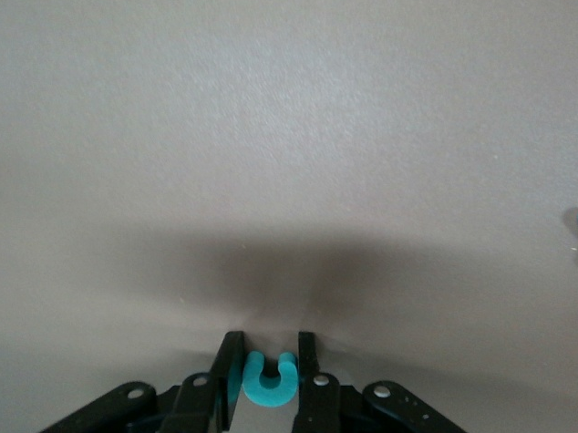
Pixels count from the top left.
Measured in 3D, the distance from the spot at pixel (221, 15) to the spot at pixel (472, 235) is 137 millimetres.
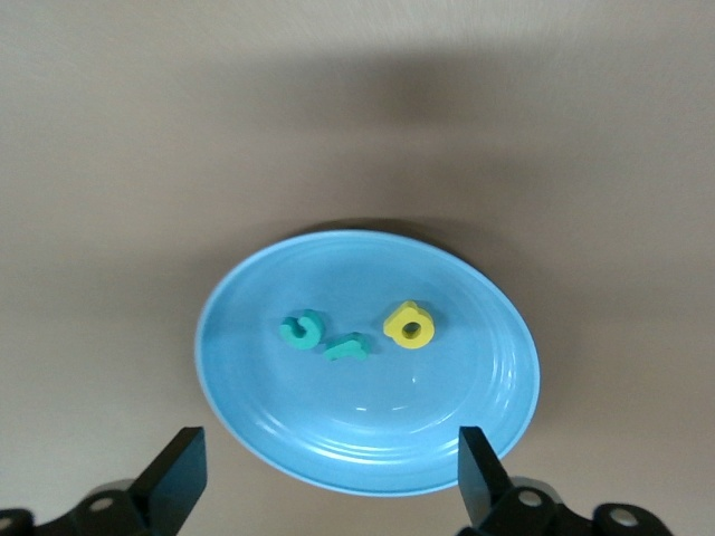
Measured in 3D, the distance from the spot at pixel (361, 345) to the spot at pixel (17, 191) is 213 millimetres.
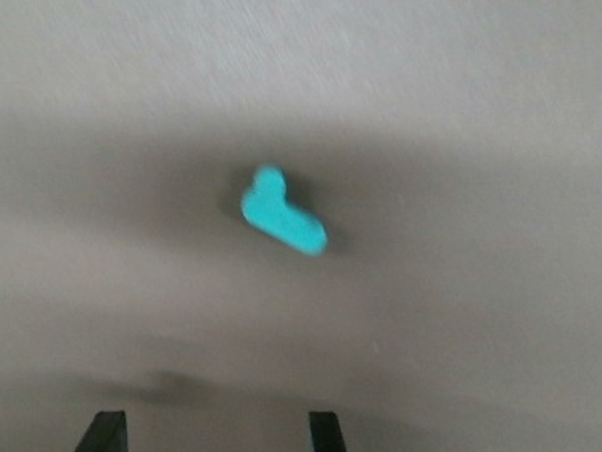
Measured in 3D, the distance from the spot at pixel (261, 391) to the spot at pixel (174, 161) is 74 millimetres.
